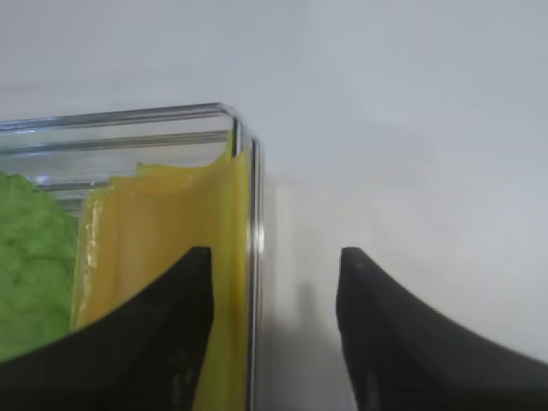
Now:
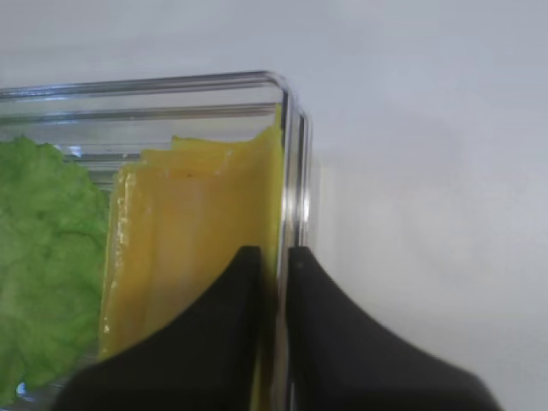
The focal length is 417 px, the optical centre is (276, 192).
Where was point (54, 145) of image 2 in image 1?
[24, 176]
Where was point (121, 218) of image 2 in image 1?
[89, 242]
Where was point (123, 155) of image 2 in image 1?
[91, 183]
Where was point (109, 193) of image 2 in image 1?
[77, 219]
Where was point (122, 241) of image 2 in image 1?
[89, 264]
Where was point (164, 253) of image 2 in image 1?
[130, 272]
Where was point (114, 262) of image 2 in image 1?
[82, 283]
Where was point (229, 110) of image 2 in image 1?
[191, 137]
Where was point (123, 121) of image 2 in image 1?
[90, 150]
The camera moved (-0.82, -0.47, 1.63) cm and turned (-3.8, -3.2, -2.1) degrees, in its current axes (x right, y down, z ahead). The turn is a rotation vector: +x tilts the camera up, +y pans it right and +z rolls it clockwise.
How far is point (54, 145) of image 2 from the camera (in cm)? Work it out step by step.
In image 1: (24, 176)
Lens distortion: small
With the camera's turn undone = (24, 176) rotated by (3.8, 3.2, 2.1) degrees = (55, 141)
Parallax in y = 141 - 145 = -4 px, too small to triangulate
Depth by eye: about 20.0 cm
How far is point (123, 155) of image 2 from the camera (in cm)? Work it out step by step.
In image 1: (91, 183)
Lens distortion: small
With the camera's turn undone = (91, 183) rotated by (3.8, 3.2, 2.1) degrees = (118, 150)
Parallax in x = 118 - 123 = -5 px, too small to triangulate
Depth by eye: about 20.3 cm
